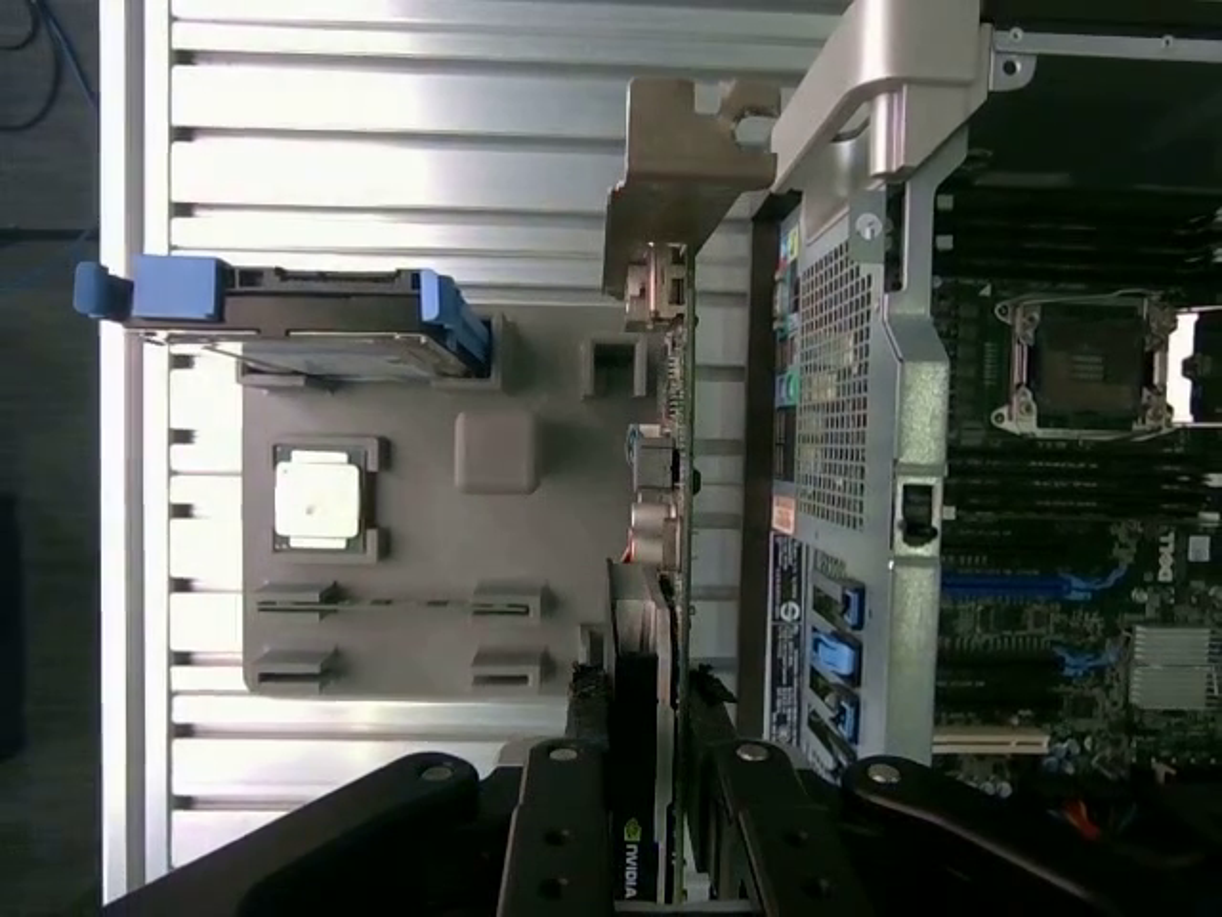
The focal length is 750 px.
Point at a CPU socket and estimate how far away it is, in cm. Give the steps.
Position in the image: (1089, 354)
Edge pixels: (1011, 364), (1167, 364)
Size in the image = 1167 - 1011 = 156 px
Real size: about 8.2 cm
Depth = focal length * real size / size in the image = 750 * 8.2 / 156 = 39.4 cm
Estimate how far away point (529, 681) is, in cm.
38.0
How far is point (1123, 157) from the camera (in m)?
0.35
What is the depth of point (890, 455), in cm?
24.3
